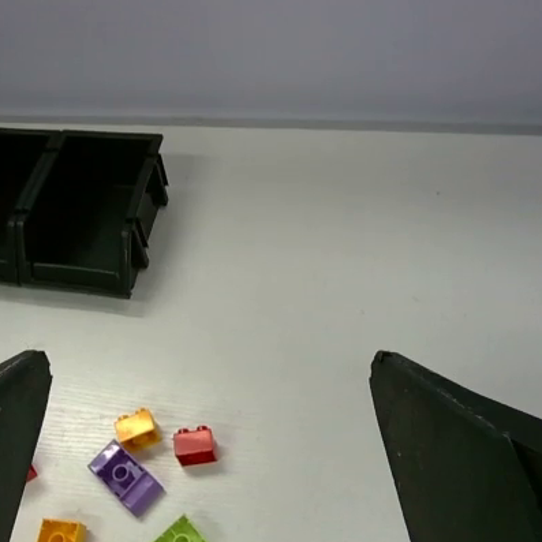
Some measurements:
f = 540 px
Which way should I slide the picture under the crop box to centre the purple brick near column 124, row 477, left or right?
right
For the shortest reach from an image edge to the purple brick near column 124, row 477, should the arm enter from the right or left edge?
left
